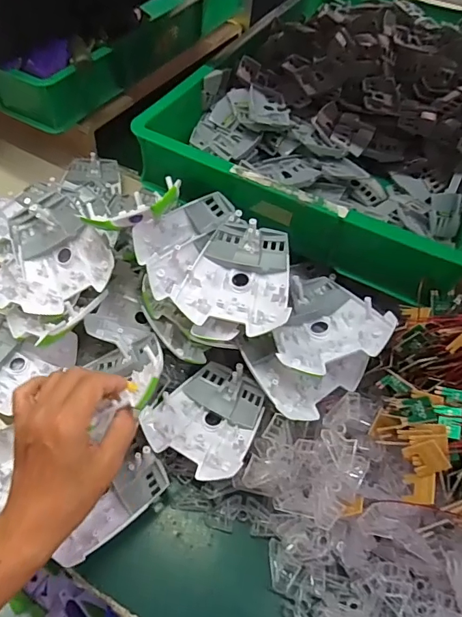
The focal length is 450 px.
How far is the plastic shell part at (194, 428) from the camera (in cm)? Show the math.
Edge pixels: (155, 452), (251, 379)
True size ≈ 11.4 cm
Apparent size = √((251 - 155)² + (452 - 379)²) = 121 px
Depth = focal length × true size / apparent size = 450 × 11.4 / 121 = 42.4 cm
